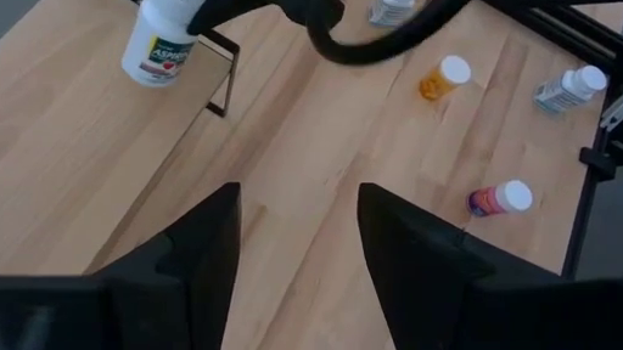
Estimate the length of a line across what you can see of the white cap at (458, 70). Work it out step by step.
Real size ≈ 4.5 cm
Endpoints: (439, 70), (470, 70)
Apparent size = 470 − 439 = 31 px
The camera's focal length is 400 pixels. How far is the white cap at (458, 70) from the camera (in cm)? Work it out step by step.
Depth = focal length × real size ÷ apparent size = 400 × 4.5 ÷ 31 = 58.1 cm
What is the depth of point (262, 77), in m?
0.571
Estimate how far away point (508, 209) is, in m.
0.496
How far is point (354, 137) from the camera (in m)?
0.565
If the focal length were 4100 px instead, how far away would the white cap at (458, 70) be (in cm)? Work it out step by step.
Depth = focal length × real size ÷ apparent size = 4100 × 4.5 ÷ 31 = 595.2 cm
